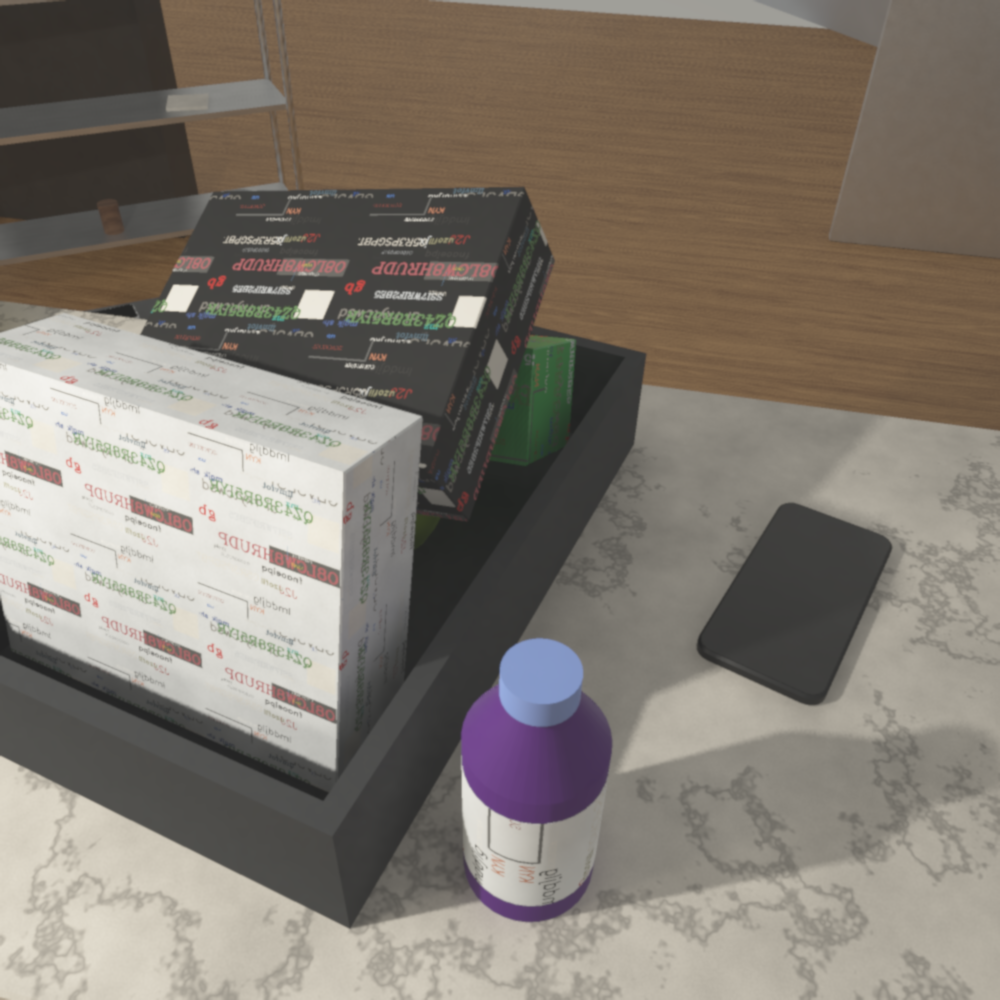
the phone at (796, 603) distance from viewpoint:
53.3cm
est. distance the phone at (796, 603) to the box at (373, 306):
28.9cm
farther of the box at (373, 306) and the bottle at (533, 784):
The box
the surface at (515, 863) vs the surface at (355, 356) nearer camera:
The surface at (515, 863)
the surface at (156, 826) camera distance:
42.2cm
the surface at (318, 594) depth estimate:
37.6cm
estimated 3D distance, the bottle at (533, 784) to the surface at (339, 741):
11.1cm
